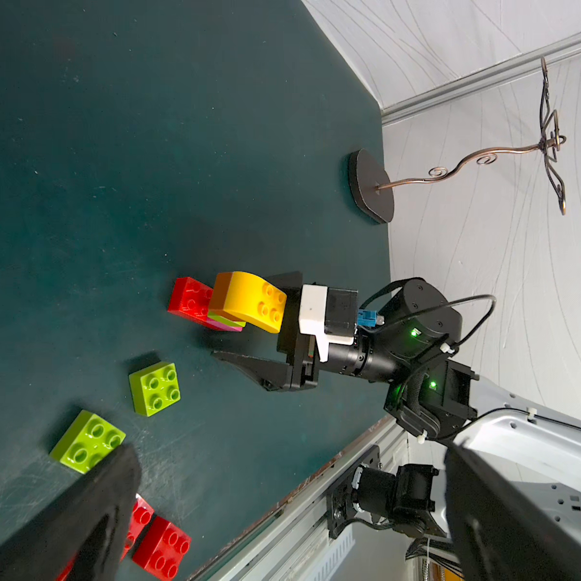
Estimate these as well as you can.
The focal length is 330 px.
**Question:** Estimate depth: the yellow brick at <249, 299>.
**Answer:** 10.1 in

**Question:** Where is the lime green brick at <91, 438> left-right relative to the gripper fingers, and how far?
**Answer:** left: 5.6 in

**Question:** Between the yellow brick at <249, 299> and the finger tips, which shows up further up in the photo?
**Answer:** the yellow brick at <249, 299>

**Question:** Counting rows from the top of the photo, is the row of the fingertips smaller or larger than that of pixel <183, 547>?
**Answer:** smaller

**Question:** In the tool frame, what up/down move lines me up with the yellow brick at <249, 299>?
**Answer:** down: 1.5 in

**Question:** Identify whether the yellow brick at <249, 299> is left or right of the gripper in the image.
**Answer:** left

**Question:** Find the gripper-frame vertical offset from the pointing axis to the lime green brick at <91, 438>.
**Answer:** down: 4.1 in

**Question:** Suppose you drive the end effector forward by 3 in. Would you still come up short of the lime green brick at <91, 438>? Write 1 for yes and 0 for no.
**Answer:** 1

